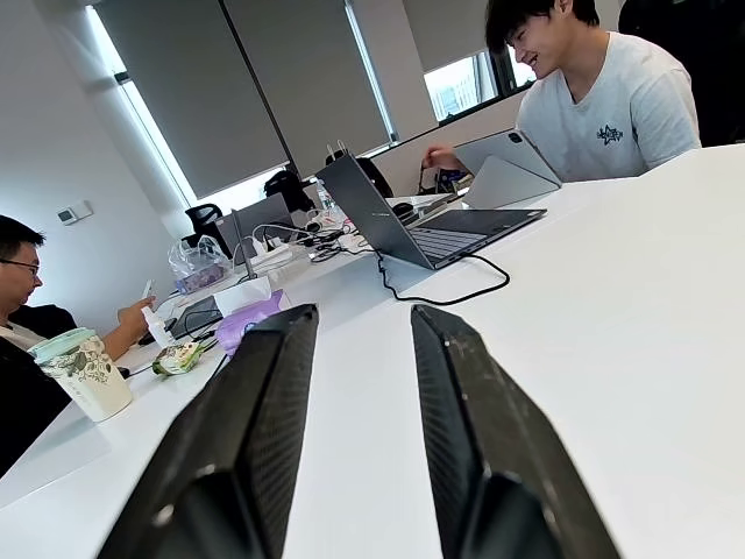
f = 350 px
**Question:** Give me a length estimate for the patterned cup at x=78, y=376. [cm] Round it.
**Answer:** 15 cm.

